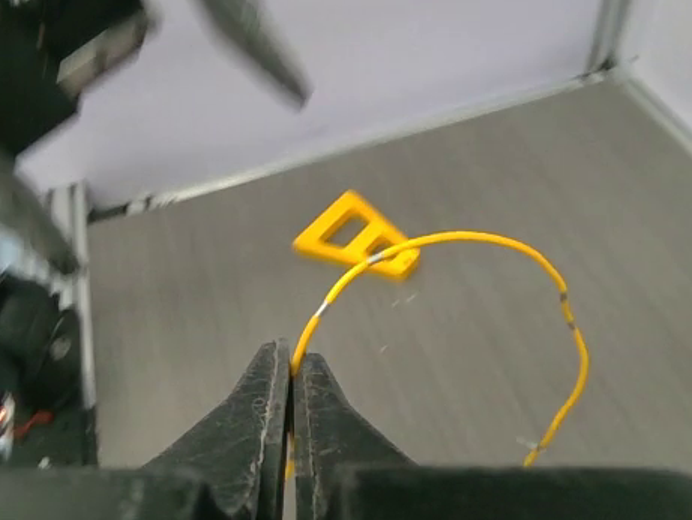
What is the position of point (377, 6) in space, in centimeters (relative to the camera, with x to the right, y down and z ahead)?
(3.6, -29.8, 78.2)

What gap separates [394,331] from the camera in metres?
0.648

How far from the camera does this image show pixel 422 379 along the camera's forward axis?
61.0 centimetres

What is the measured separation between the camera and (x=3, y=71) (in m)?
0.231

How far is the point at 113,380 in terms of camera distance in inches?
25.11

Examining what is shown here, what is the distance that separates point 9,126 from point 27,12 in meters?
0.042

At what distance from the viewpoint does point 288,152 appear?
902mm

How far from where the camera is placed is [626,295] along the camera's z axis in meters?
0.651

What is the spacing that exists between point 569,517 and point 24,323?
0.576m

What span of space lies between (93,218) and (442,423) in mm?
516

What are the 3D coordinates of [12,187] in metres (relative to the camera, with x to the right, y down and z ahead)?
(-0.106, -0.023, 0.201)

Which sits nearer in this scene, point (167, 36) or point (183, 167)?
point (167, 36)

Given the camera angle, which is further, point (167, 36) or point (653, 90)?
point (653, 90)

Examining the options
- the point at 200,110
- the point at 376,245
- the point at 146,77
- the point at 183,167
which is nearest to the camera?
the point at 376,245

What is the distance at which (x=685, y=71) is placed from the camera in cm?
79.8

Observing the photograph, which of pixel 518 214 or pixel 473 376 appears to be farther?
pixel 518 214

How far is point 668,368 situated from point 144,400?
489 mm

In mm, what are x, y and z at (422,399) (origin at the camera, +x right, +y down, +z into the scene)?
(69, 128, 596)

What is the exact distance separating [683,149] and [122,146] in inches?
26.62

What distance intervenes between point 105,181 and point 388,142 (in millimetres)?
375

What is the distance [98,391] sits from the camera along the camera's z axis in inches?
24.83

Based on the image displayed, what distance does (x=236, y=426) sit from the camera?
0.094m

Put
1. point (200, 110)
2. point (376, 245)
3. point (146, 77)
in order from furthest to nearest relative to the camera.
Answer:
point (200, 110), point (146, 77), point (376, 245)
